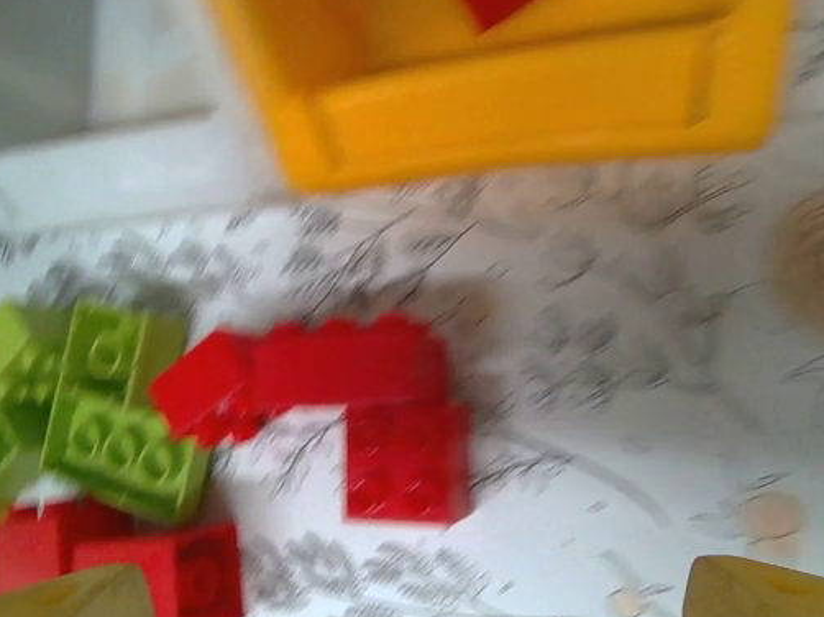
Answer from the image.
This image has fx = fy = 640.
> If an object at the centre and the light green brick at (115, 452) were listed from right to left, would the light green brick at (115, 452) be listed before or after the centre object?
after
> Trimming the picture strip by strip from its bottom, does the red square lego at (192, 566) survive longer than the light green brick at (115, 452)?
no
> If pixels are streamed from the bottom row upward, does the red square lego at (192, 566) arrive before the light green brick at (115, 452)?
yes
